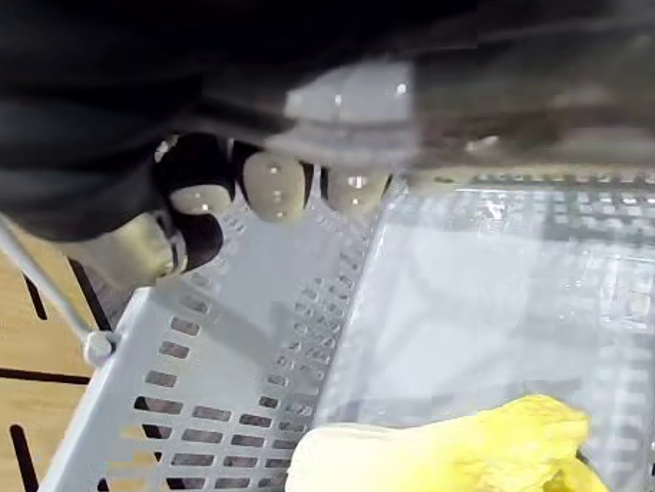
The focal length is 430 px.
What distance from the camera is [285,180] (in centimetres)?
8.9

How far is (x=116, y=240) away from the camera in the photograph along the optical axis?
8.1 cm

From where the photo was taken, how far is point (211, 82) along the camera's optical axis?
6.4 cm

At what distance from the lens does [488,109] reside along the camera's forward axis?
0.053m

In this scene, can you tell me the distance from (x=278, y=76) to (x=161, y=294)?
0.491ft

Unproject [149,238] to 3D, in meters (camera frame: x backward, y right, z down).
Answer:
(-0.086, -0.037, -0.001)

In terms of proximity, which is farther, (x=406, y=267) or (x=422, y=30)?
(x=406, y=267)

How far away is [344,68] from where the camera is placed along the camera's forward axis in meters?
0.060

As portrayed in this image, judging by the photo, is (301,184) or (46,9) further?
(301,184)

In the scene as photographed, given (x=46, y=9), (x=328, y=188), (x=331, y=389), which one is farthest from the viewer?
(x=331, y=389)

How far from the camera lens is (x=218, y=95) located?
0.065 meters

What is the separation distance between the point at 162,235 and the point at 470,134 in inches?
2.50

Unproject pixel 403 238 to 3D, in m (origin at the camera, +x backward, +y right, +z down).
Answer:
(-0.368, 0.062, -0.006)

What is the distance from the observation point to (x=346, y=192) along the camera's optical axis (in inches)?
3.92

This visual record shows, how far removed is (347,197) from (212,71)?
47 mm

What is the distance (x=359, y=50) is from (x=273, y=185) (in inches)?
1.47

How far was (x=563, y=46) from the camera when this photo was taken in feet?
0.160

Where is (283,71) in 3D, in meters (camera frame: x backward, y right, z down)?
(-0.063, -0.007, -0.026)

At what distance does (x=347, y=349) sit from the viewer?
1.155ft

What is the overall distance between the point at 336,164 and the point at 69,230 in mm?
49

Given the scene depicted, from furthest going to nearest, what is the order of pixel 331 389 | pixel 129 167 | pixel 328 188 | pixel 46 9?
1. pixel 331 389
2. pixel 328 188
3. pixel 129 167
4. pixel 46 9

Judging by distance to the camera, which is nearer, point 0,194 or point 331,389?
point 0,194

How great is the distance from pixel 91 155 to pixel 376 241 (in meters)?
0.324
